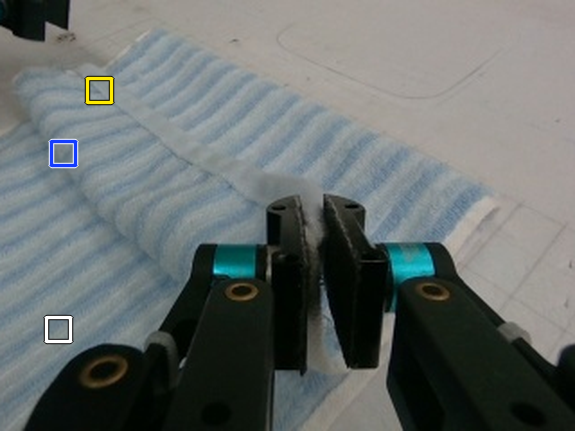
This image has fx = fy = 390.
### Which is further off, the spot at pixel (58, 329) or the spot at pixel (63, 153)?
The spot at pixel (63, 153).

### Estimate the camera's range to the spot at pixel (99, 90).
9.7 in.

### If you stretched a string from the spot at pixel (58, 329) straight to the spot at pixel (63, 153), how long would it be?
4.0 in.

